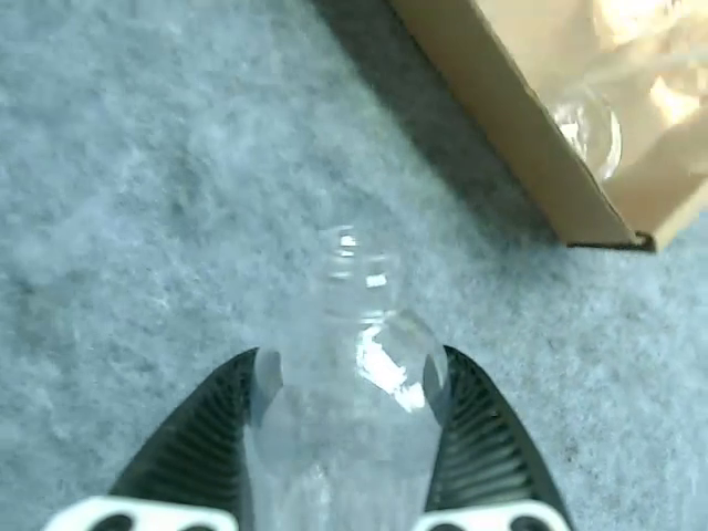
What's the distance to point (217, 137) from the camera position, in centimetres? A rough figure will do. 15 centimetres
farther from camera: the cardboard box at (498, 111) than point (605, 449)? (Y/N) N
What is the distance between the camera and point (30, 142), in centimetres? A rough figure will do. 14 centimetres
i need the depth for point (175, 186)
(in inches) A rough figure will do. 6 inches
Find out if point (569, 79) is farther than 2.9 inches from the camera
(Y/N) Y
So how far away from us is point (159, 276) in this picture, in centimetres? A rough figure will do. 15 centimetres
